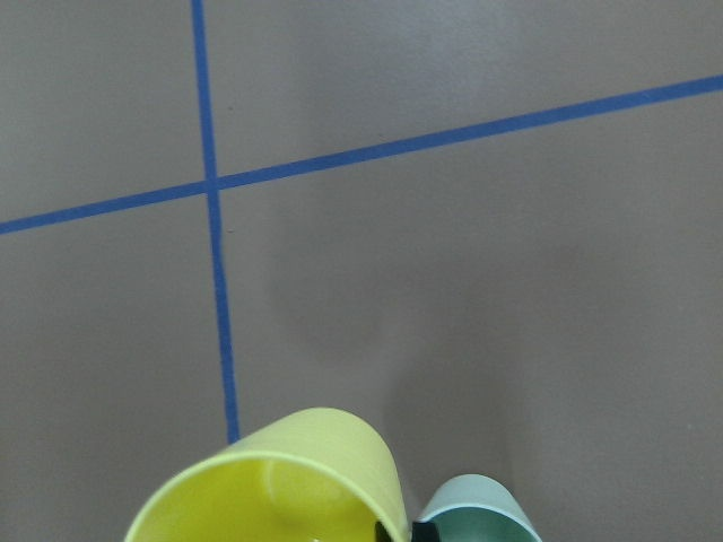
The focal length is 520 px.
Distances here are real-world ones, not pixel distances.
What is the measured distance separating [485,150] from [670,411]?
20.2 centimetres

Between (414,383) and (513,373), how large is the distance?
65mm

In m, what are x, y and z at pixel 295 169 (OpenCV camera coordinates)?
(-0.047, -0.070, 0.368)

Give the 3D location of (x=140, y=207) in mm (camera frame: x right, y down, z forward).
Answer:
(-163, -46, 385)

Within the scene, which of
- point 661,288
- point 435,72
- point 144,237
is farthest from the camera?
point 144,237

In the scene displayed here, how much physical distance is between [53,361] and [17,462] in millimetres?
81

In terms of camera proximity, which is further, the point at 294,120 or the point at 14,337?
the point at 14,337

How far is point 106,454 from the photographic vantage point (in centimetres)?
37.9

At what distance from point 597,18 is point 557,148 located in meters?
0.090

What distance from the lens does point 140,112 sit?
0.389 metres

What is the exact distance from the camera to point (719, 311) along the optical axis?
0.322 meters

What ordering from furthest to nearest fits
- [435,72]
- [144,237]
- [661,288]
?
[144,237], [435,72], [661,288]

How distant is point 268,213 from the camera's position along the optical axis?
0.370 metres

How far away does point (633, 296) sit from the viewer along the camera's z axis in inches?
13.00

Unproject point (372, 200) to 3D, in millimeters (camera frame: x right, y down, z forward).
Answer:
(7, -47, 359)

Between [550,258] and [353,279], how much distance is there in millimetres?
131

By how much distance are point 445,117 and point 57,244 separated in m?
0.302

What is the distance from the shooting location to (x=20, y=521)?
15.20 inches

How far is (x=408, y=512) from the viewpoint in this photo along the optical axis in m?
0.341

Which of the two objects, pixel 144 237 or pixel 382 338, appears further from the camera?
pixel 144 237

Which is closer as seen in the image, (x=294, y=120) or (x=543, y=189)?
(x=543, y=189)

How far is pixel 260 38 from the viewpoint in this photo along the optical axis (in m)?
0.378

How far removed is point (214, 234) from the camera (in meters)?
0.375
